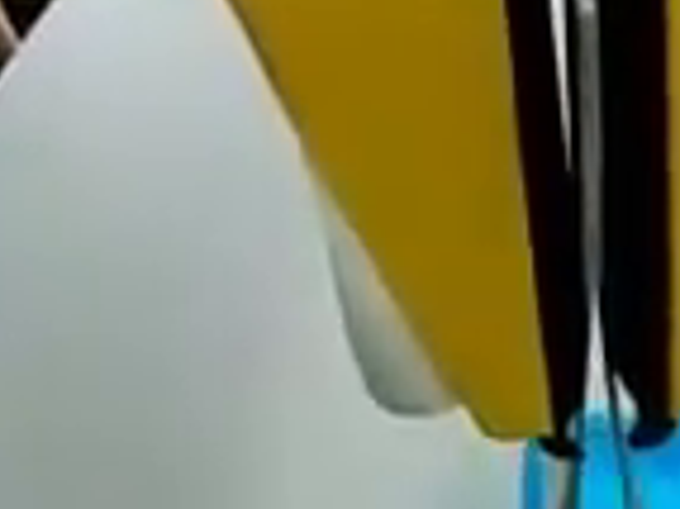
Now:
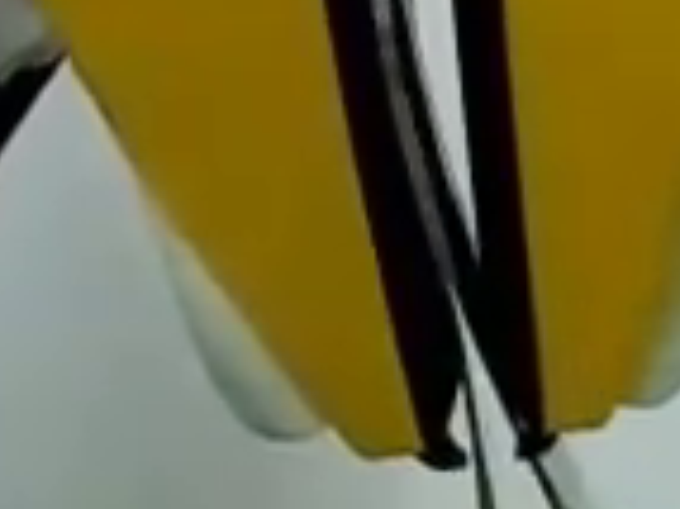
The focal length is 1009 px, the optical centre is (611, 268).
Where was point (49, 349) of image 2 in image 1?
out of view
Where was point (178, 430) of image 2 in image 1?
[48, 440]
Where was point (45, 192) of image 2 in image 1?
out of view
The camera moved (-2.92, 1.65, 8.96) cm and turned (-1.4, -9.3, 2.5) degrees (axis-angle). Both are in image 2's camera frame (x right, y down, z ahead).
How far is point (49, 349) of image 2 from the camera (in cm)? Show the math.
Same point in image 1: out of view, so can't triangulate
Estimated depth ≈ 19.8 cm
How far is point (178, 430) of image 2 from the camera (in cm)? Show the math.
Same point in image 1: (48, 440)
Lens distortion: too large to triangulate
Estimated depth ≈ 18.1 cm
